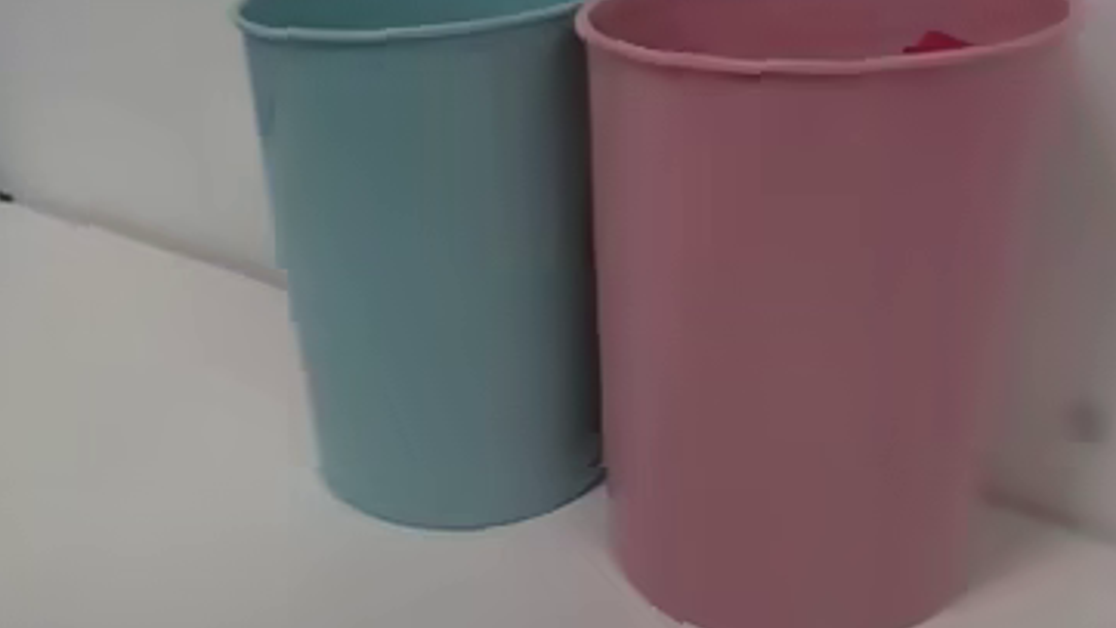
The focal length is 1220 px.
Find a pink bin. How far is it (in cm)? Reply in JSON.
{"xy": [805, 242], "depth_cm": 38.5}
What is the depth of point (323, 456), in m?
0.585
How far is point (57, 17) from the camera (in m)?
0.869
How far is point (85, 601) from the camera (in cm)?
53.5
